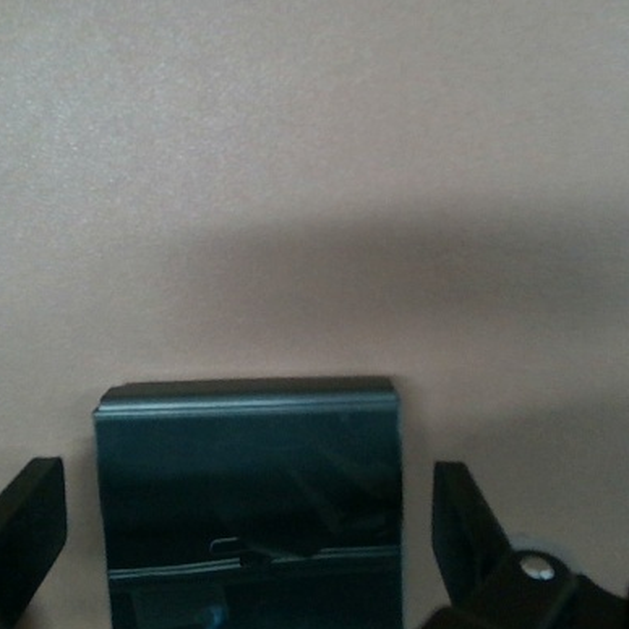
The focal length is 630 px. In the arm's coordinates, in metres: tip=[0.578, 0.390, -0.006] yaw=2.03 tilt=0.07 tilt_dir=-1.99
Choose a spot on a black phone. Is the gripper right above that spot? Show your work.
Black phone: at (247, 506)
Where the gripper would land: (254, 477)
Error right in the image ~ 0.000 m
Error up in the image ~ 0.000 m
Image right, in the arm's axes = (cos(yaw), sin(yaw)) = (cos(2.03), sin(2.03)) = (-0.443, 0.896)
Image up, in the arm's axes = (-sin(yaw), cos(yaw)) = (-0.896, -0.443)
Move = error right * image right + error up * image up = 0.000 * (-0.443, 0.896) + 0.000 * (-0.896, -0.443) = (0.000, 0.000) m
Target = tip + move = (0.578, 0.390) + (0.000, 0.000) = (0.578, 0.390) m
Distance to move = sqrt(0.000**2 + 0.000**2) = 0.000 m
Lined up (within 0.02 m)? 0.000 < 0.02, so yes
